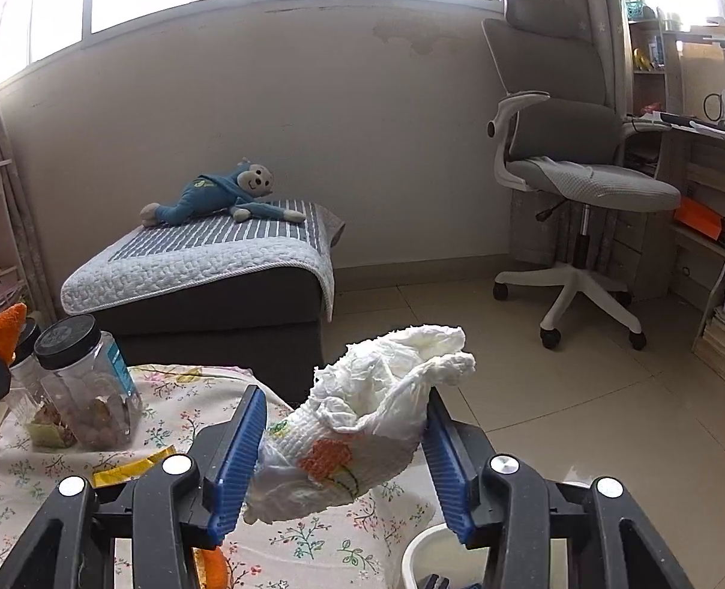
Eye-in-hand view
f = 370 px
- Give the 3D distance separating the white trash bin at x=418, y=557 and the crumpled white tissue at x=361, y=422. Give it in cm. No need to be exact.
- My estimate is 28 centimeters.
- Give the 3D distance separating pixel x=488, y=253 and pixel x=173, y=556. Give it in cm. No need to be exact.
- My estimate is 147 centimeters.
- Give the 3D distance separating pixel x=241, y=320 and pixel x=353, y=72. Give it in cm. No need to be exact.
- My estimate is 88 centimeters.
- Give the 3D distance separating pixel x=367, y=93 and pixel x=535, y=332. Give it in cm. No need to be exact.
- My estimate is 92 centimeters.
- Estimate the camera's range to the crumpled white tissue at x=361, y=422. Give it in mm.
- Depth: 96 millimeters.
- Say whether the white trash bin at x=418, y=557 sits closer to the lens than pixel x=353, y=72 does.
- yes
